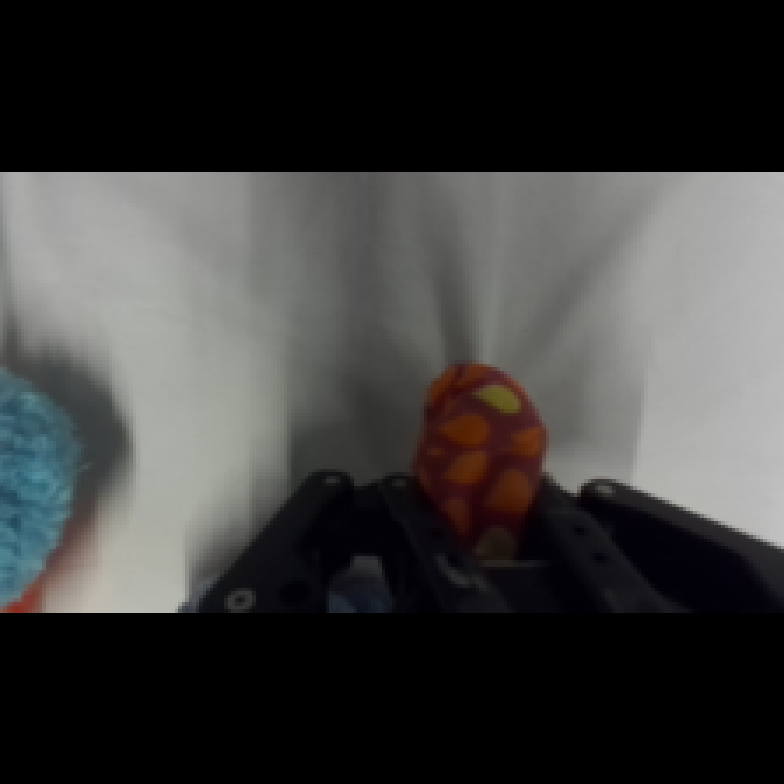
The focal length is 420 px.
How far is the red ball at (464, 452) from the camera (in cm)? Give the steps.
Real size ≈ 3.2 cm
Edges: (421, 444), (541, 468)
Size in pixels = √((541 - 421)² + (468 - 444)²) = 122 px
Distance = focal length × real size / size in pixels = 420 × 3.2 / 122 = 11.0 cm
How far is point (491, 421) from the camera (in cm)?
11.0
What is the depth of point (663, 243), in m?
0.156
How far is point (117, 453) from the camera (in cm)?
15.3
